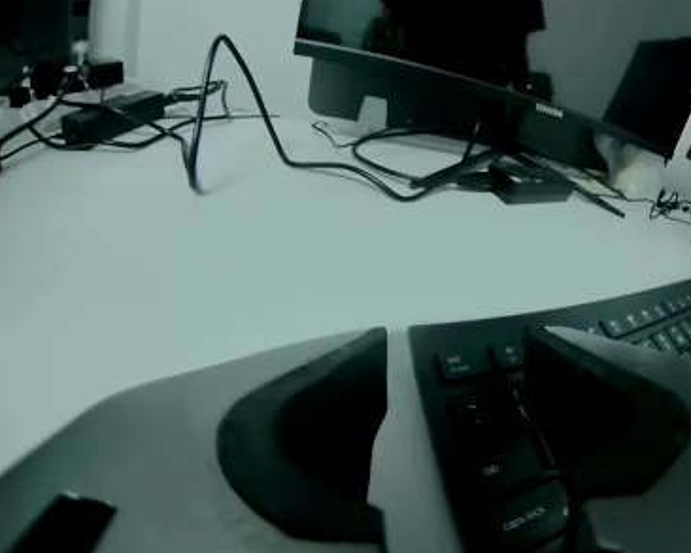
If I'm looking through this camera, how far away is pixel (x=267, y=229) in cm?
It's 20.8 cm away.

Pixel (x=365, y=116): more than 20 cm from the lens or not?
Yes

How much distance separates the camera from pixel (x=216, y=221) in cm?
That's 20.7 cm.

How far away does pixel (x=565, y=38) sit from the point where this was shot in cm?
17.7 cm, roughly.

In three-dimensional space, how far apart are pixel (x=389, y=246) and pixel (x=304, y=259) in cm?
6.0 cm

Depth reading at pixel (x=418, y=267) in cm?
The depth is 19.2 cm.

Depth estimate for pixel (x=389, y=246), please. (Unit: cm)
Approximately 20.5 cm.

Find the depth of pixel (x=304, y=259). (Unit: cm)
Around 19.0 cm.

